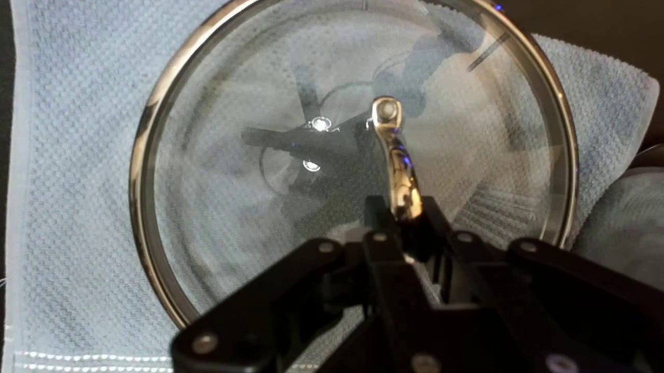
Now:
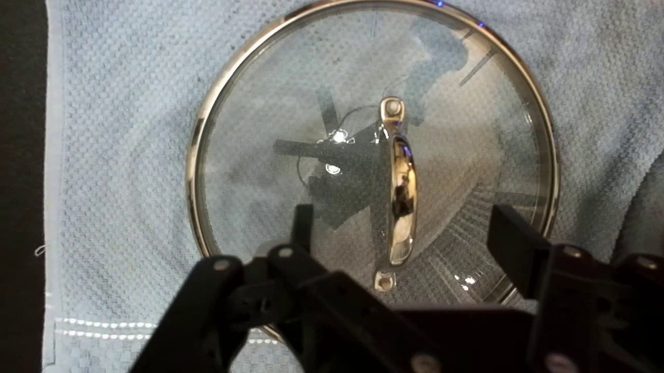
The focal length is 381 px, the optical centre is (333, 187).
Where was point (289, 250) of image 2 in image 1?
on the gripper
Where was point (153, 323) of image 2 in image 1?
[117, 355]
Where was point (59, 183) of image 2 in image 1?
[23, 217]
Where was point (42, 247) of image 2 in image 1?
[3, 280]
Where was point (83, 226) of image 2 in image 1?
[47, 260]
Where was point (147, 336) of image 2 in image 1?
[111, 368]
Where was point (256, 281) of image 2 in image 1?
on the gripper
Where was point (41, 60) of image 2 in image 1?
[7, 94]
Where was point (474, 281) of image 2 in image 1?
hidden
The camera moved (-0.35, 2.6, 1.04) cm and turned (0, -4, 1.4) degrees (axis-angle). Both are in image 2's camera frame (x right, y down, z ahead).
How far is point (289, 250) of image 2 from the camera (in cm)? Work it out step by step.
Match in image 1: it moves with the camera, so can't triangulate
Depth by eye: about 12.0 cm
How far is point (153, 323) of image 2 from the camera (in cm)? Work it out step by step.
Match in image 1: (117, 355)
Lens distortion: small
Without the rotation = (117, 355) rotated by (0, 4, -1.4) degrees = (155, 354)
Parallax in y = 354 - 323 = 31 px
Pixels from centre = 354 - 187 = 167 px
Depth = (focal length * move down - pixels from centre * move ahead) / parallax = (381 * 2.6 - 167 * 1.04) / 31 = (990.6 - 173.68) / 31 = 816.92 / 31 = 26.4 cm
